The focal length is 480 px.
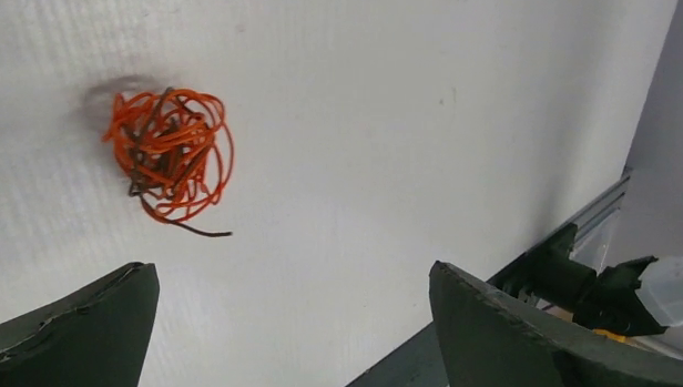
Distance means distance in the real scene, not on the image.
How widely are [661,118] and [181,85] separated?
788 millimetres

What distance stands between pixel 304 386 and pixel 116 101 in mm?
271

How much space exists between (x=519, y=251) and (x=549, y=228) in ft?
0.237

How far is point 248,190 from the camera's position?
10.43 inches

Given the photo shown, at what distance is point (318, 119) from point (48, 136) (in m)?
0.147

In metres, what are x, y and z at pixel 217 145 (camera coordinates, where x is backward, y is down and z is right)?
(-0.241, -0.024, -0.063)

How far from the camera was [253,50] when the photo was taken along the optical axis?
9.36 inches

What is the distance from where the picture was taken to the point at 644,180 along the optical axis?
0.824 meters

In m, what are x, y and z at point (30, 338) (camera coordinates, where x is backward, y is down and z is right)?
(-0.079, 0.026, -0.055)

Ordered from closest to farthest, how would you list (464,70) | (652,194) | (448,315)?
(448,315) → (464,70) → (652,194)

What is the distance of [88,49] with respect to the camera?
183mm

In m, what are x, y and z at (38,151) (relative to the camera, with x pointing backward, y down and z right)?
(-0.182, -0.017, -0.121)

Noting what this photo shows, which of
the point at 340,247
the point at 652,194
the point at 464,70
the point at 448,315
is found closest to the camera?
the point at 448,315

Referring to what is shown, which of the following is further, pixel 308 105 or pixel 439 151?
pixel 439 151

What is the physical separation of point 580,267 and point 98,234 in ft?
1.911

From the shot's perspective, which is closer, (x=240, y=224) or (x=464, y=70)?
(x=240, y=224)

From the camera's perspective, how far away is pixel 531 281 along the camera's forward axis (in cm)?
63.4

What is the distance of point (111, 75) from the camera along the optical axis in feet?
0.633

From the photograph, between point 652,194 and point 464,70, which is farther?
point 652,194

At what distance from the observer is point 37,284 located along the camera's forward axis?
198 mm

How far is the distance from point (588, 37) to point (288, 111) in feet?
1.261

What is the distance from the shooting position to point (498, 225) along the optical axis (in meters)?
0.521

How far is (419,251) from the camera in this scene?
0.423m
